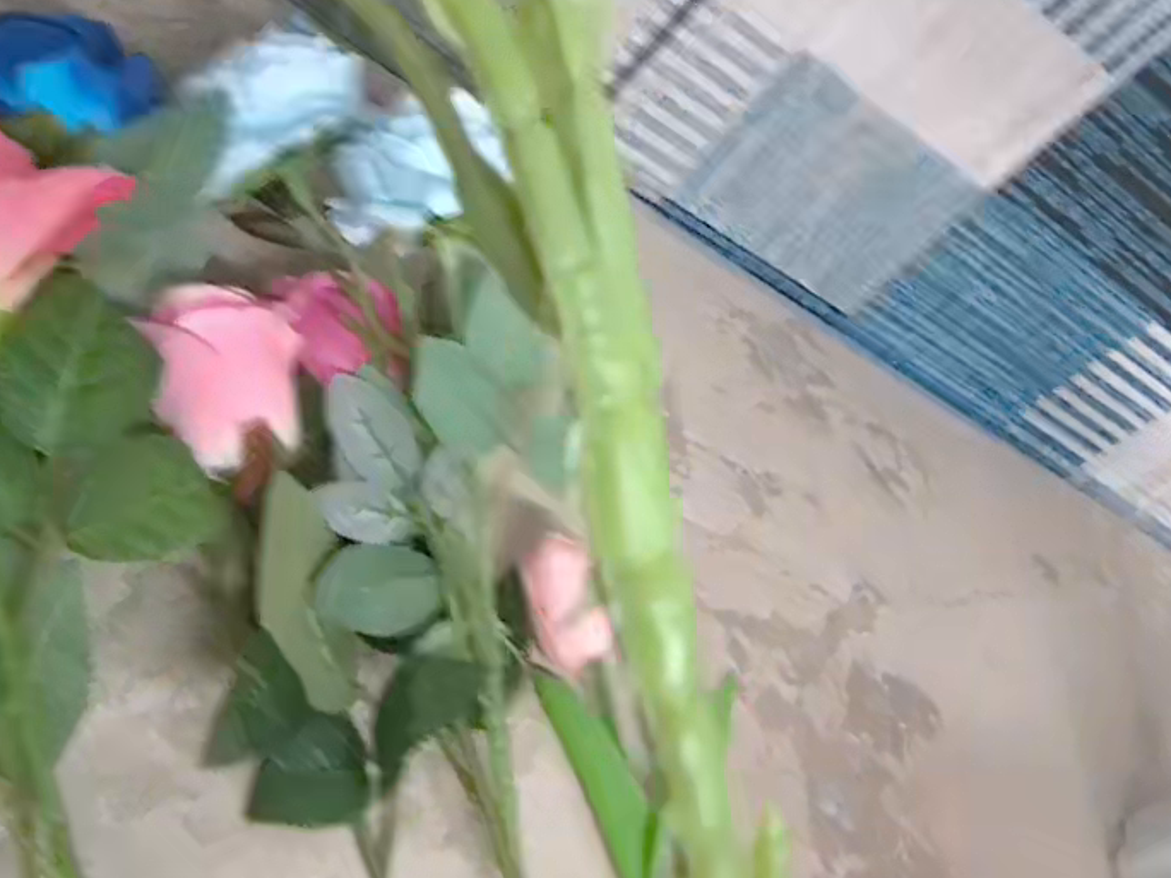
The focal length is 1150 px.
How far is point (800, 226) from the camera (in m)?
0.611
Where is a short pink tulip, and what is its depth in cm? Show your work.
Location: (230, 350)
Endpoints: (209, 284), (248, 456)
Size in pixels = sqrt((248 - 209)**2 + (456 - 284)**2) = 176 px
Actual size ~ 5.0 cm
Depth = focal length * actual size / size in pixels = 1150 * 5.0 / 176 = 32.7 cm
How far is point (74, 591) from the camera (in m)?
0.301
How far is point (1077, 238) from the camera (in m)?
0.615
